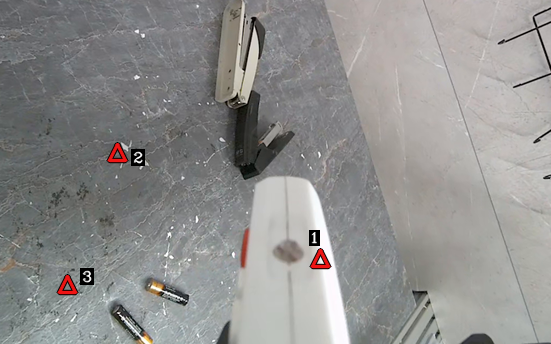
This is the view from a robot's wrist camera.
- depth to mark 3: 30.4 centimeters.
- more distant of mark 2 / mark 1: Mark 2.
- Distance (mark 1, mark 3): 29.6 centimeters.
